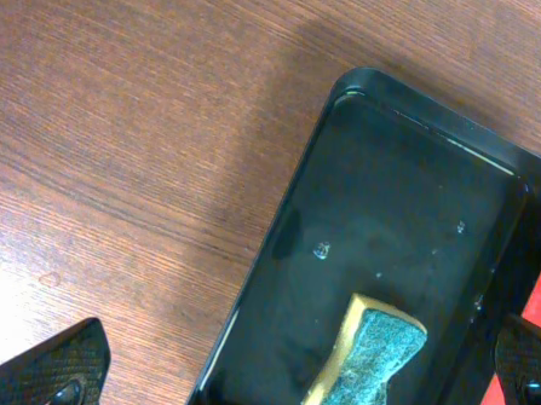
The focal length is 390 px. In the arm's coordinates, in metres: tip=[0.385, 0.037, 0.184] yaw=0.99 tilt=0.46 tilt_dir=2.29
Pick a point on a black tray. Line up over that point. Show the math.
Black tray: at (432, 203)
Spot straight below the gripper: (267, 243)
Error right in the image ~ 0.124 m
Error up in the image ~ 0.029 m
Image right, in the arm's axes = (cos(yaw), sin(yaw)) = (cos(0.99), sin(0.99)) = (0.549, 0.836)
Image up, in the arm's axes = (-sin(yaw), cos(yaw)) = (-0.836, 0.549)
Move = error right * image right + error up * image up = 0.124 * (0.549, 0.836) + 0.029 * (-0.836, 0.549) = (0.044, 0.120) m
Goal = tip + move = (0.385, 0.037) + (0.044, 0.120) = (0.429, 0.157) m
Distance to move = sqrt(0.044**2 + 0.120**2) = 0.128 m
Lined up already (within 0.02 m)? 0.128 >= 0.02, so no
